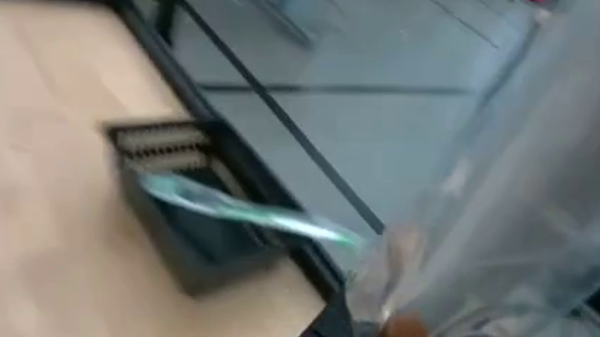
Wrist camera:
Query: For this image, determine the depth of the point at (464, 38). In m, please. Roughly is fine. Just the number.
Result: 4.58
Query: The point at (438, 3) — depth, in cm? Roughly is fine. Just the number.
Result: 512
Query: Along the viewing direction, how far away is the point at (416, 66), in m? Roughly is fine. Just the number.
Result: 3.53
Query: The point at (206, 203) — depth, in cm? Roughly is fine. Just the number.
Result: 38
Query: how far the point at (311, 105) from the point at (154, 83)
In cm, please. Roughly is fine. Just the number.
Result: 196
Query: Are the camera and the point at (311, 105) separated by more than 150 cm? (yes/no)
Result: Yes
